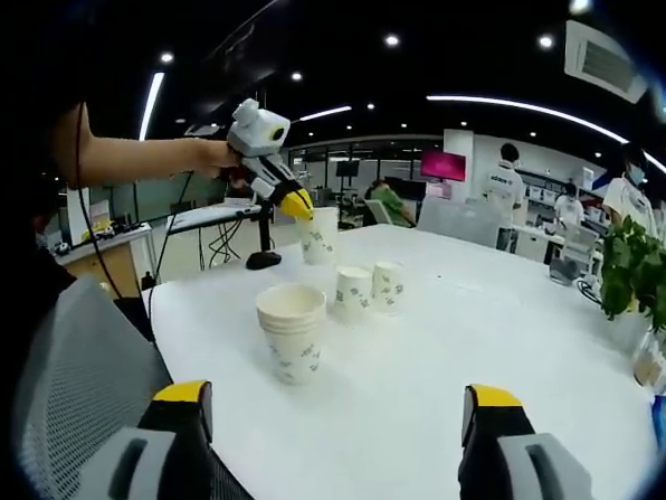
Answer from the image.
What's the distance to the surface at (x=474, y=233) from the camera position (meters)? I'd estimate 1.024 metres.
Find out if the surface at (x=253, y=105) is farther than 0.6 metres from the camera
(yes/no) no
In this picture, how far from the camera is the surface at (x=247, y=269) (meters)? The surface at (x=247, y=269) sits about 0.609 metres away.
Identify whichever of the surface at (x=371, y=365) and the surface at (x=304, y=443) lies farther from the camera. I think the surface at (x=371, y=365).
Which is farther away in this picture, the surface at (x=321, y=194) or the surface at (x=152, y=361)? The surface at (x=321, y=194).
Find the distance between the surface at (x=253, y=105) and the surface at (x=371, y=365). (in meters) I'd say 0.391 metres.
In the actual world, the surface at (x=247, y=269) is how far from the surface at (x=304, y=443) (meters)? roughly 0.506 metres
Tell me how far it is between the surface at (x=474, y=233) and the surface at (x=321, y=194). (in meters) 4.586 metres
